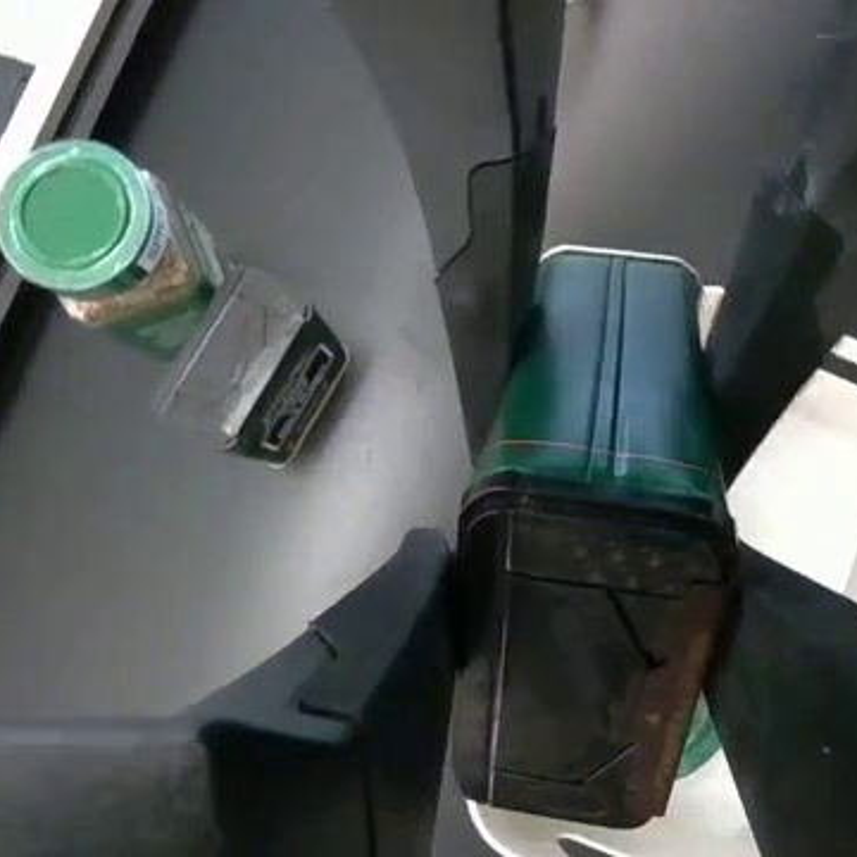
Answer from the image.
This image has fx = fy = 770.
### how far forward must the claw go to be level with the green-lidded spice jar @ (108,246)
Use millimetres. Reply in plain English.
The along-axis distance from the fingertips to the green-lidded spice jar @ (108,246) works out to 132 millimetres.

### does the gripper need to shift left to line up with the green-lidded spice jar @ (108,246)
yes

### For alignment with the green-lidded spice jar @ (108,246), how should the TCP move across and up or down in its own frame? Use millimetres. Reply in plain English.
In the gripper frame, pointing the fingers straight at the green-lidded spice jar @ (108,246) calls for a shift of 125 millimetres left and 31 millimetres up.

